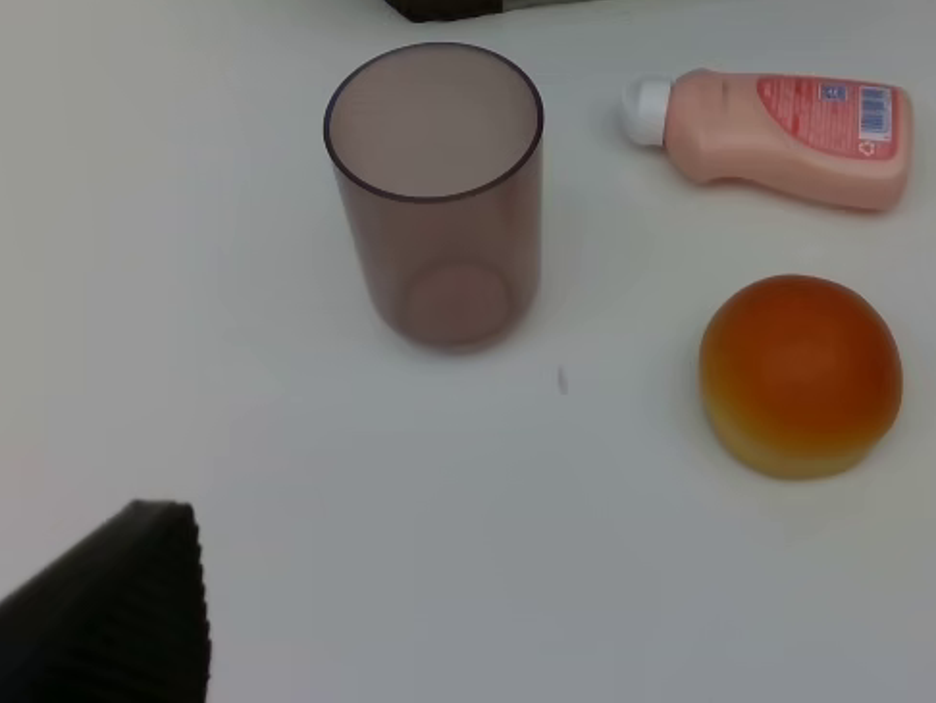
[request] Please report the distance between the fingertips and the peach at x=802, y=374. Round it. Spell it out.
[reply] twenty-six centimetres
